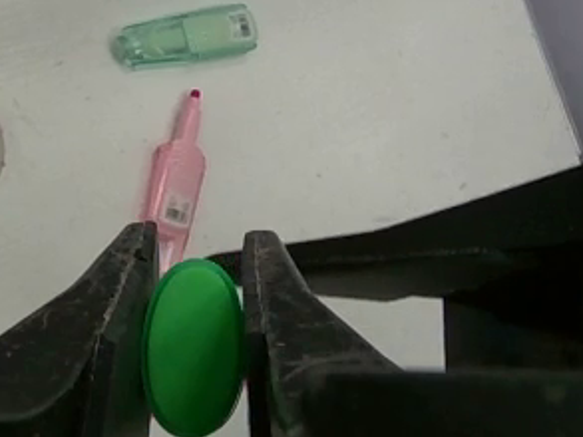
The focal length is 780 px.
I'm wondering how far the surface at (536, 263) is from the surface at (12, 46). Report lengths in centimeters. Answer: 27 cm
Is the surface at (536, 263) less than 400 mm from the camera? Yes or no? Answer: Yes
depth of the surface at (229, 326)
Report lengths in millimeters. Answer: 126 mm
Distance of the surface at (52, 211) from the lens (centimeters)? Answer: 36 cm
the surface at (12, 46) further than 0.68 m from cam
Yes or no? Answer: No
